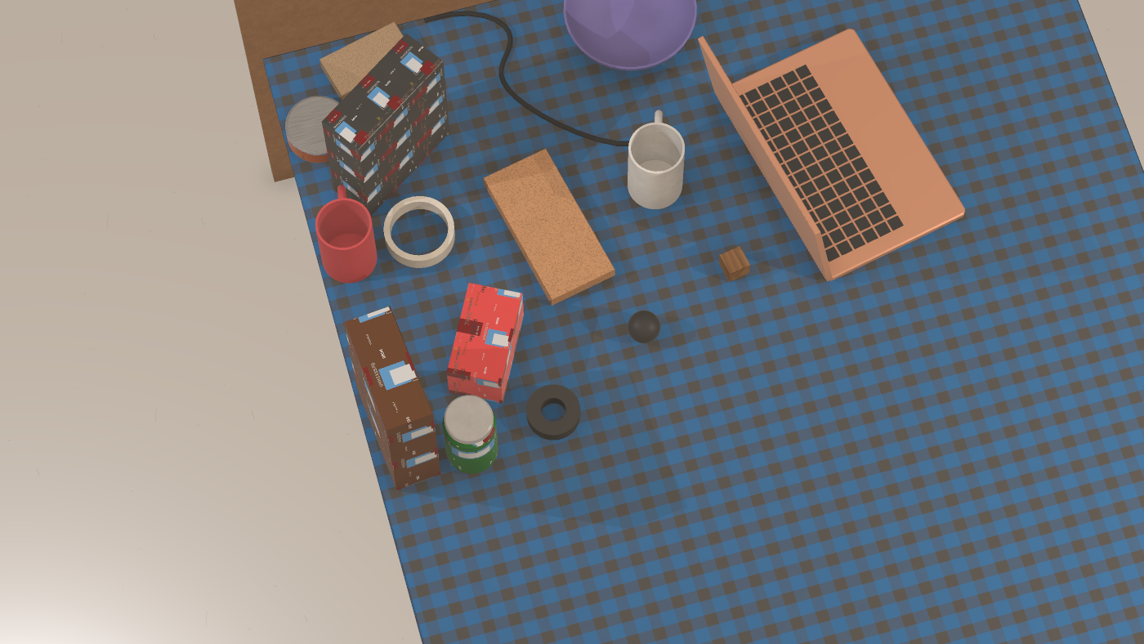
The distance between the lens and the spot at (417,91) is 3.98 m.
The mug at (346,239) lies at roughly 4.12 m from the camera.
Going straight from the spot at (551,188) to the mug at (346,239) covers 0.28 m.
From the viewpoint of this photo, the box at (548,226) is 4.11 m away.
The estimated distance from the box at (548,226) to the spot at (871,220) is 0.42 m.
The range from the camera to the spot at (386,20) is 4.75 m.
The block at (734,263) has a depth from the camera of 4.08 m.
In camera coordinates, the spot at (592,136) has a depth of 4.17 m.
